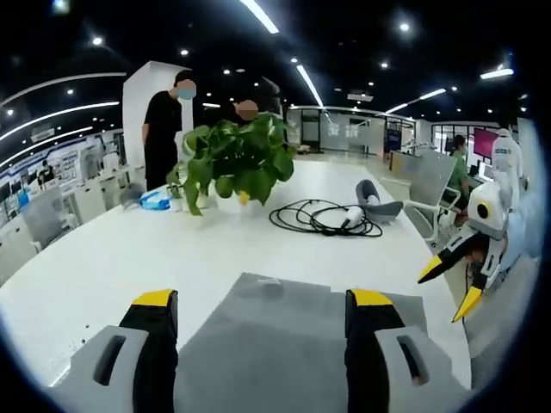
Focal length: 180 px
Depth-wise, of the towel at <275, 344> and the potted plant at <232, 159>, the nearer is the towel.
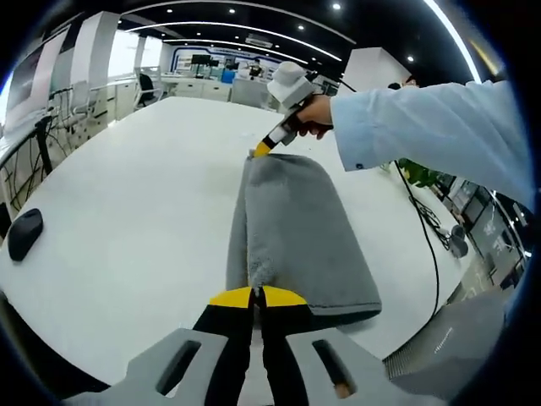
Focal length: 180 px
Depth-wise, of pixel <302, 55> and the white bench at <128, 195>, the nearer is the white bench at <128, 195>.
